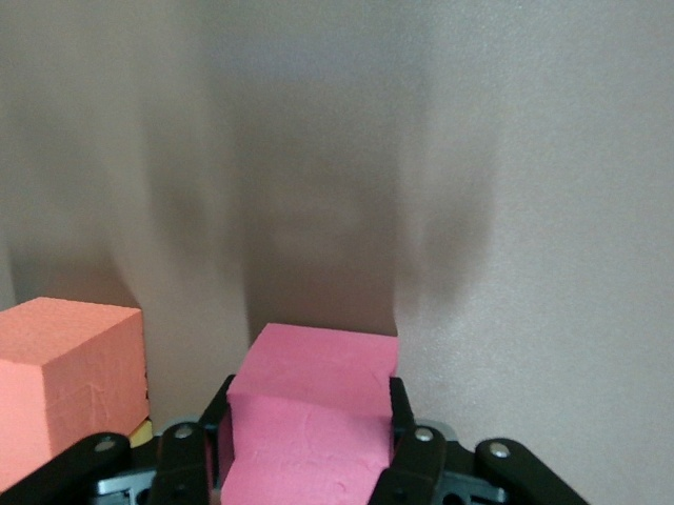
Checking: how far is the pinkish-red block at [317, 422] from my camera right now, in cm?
Approximately 13 centimeters.
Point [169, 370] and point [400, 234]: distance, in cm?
Approximately 14 centimeters.
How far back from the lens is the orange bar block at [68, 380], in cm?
Approximately 16 centimeters.
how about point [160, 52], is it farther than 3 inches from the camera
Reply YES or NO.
YES.
